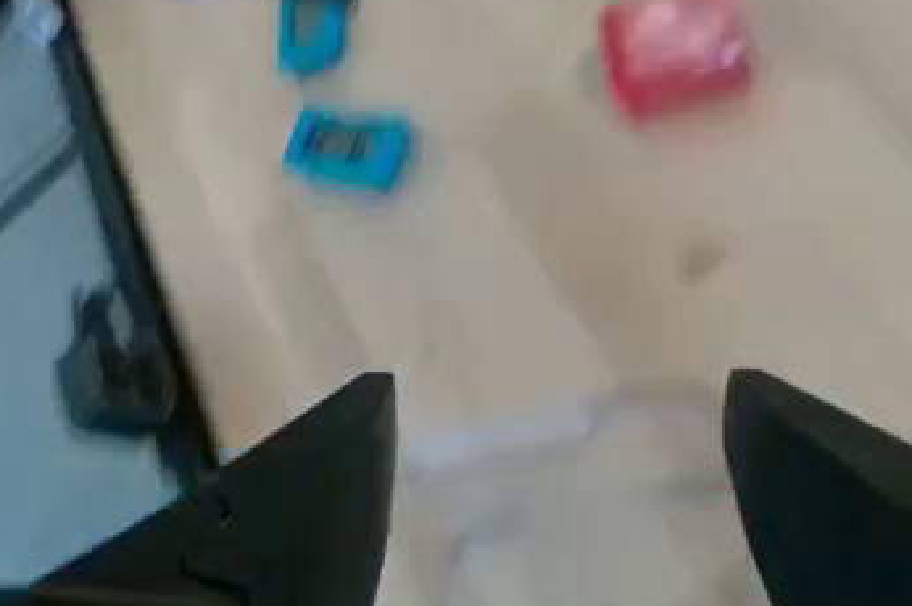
depth to the red block at pixel (678, 35) - 35 centimeters
the red block at pixel (678, 35) sideways correction - right by 7 centimeters
Up/down to aim the fingers at the red block at pixel (678, 35) (camera frame) - up
